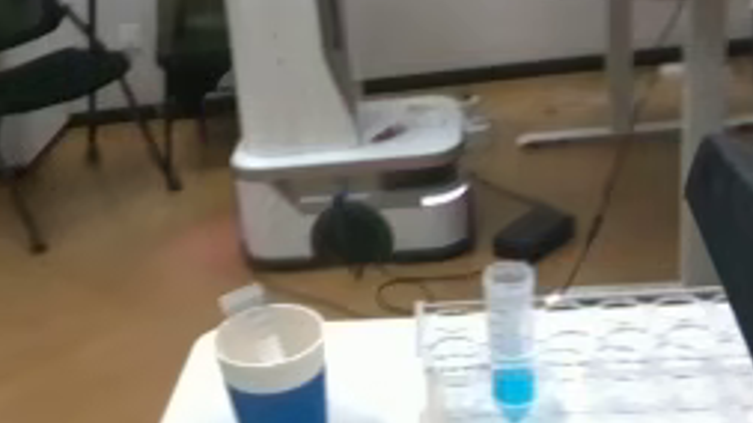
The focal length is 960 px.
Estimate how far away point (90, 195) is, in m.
3.11
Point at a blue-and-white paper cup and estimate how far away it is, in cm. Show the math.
Pixel: (269, 341)
Edges: (226, 388), (324, 383)
Apparent span = sqrt((324 - 226)^2 + (388 - 383)^2) = 98 px
True span: about 6.4 cm
Distance = focal length * true span / apparent span = 960 * 6.4 / 98 = 62.7 cm
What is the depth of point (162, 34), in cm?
318.7
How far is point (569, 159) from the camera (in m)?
2.77
